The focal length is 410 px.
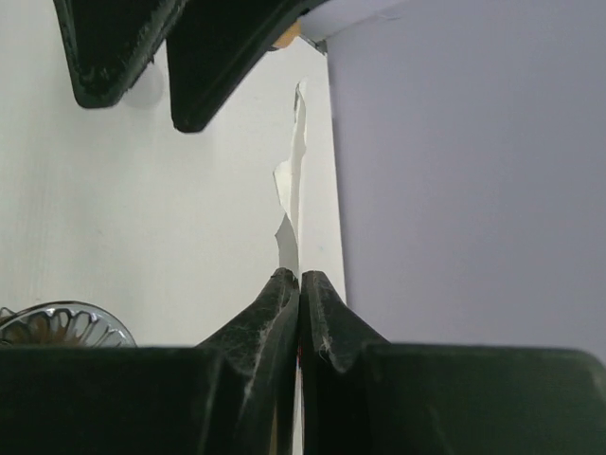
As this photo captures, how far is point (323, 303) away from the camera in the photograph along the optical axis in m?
0.105

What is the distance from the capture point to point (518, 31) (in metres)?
0.703

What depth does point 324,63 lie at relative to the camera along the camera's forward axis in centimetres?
91.4

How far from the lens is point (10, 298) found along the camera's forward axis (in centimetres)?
36.3

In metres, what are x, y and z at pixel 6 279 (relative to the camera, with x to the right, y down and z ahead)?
(-0.265, 0.046, 0.363)

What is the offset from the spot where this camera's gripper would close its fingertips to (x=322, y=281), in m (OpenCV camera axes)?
(0.007, -0.001, -0.022)

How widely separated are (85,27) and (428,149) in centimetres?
73.3

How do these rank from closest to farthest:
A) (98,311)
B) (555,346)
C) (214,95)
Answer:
(214,95), (98,311), (555,346)

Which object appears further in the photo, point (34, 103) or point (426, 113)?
point (426, 113)

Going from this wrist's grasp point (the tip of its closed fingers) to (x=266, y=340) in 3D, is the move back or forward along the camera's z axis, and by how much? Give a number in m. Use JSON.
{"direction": "back", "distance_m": 0.069}

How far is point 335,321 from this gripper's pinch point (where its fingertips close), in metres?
0.057

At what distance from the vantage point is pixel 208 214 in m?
0.569

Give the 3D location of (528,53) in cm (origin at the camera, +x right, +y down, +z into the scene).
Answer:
(38.7, -29.8, 68.9)

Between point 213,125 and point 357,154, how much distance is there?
0.364 m

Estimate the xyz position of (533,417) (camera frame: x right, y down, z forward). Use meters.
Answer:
(0.017, 0.014, 0.030)

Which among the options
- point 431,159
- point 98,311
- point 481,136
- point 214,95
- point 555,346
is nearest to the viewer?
point 214,95

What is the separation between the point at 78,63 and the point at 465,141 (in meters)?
0.725

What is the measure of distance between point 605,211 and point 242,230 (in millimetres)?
540

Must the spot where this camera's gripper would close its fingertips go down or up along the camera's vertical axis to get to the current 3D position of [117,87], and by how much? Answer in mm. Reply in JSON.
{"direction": "up", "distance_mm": 59}

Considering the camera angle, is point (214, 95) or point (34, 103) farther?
point (34, 103)

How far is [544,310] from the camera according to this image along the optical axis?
63.0cm

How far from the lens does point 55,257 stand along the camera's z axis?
400mm

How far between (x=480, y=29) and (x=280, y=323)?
0.829 metres

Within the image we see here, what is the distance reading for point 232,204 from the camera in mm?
609

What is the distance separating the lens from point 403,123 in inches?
32.06

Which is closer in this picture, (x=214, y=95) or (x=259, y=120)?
(x=214, y=95)

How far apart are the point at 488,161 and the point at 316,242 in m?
0.337
